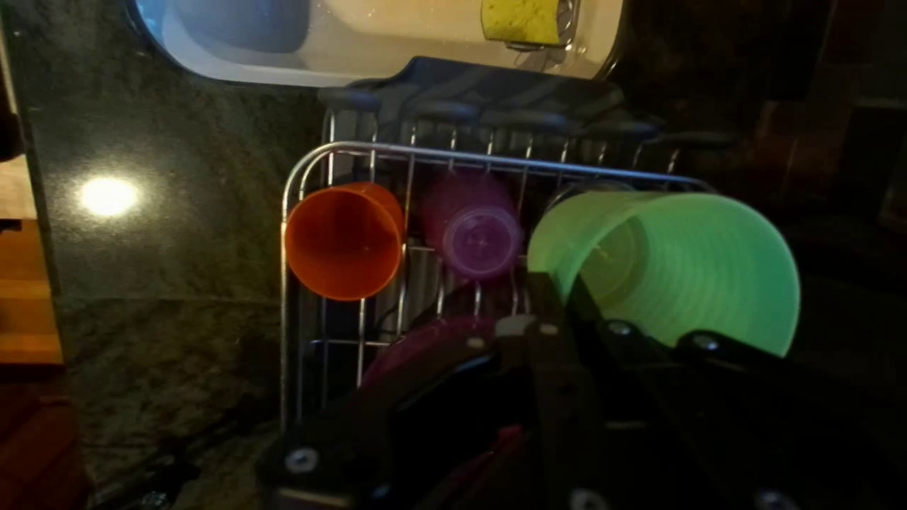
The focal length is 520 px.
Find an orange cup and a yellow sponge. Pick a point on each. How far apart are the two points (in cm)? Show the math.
Orange cup: at (344, 222), depth ≈ 40.3 cm
Yellow sponge: at (530, 29), depth ≈ 48.5 cm
Difference in the image plane ≈ 24.2 cm
Depth difference = 48.5 - 40.3 = 8.2 cm
Distance = √(difference in the image plane² + depth difference²) = √(24.2² + 8.2²) = 25.6 cm
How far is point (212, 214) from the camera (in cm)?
45.9
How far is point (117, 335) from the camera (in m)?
0.487
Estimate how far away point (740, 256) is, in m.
0.180
